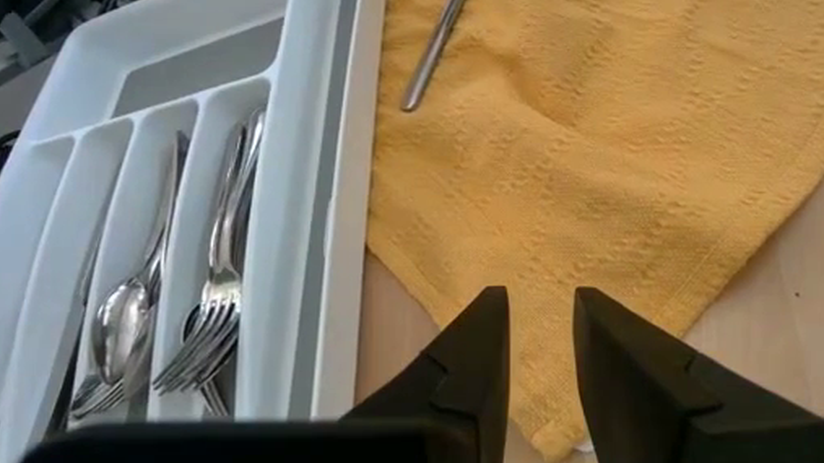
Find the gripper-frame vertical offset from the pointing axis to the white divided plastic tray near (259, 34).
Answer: Go 5.0cm up.
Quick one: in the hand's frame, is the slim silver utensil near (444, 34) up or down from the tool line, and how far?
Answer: It's 5.1cm up in the gripper's frame.
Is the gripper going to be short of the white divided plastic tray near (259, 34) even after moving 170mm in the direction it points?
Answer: Yep
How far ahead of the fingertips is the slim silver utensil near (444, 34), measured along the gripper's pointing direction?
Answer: Still 29.4cm.
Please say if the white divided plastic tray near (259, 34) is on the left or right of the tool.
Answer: Left, that's it.
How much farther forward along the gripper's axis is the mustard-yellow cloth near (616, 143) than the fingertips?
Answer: Around 19.1cm forward.
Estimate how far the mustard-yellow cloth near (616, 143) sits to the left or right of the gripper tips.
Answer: About 5.8cm right.
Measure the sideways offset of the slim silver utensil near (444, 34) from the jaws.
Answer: It's 4.3cm left.
